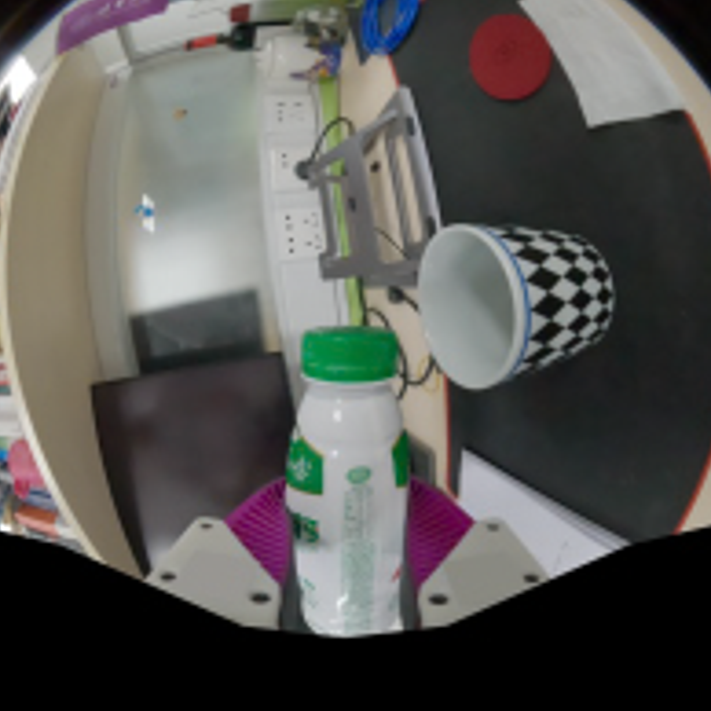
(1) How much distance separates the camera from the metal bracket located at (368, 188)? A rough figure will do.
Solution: Roughly 334 mm
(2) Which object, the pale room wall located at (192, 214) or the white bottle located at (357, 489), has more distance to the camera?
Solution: The pale room wall
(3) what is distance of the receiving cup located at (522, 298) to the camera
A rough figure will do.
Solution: Roughly 112 mm
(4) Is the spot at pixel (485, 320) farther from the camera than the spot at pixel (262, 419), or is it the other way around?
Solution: The spot at pixel (262, 419)
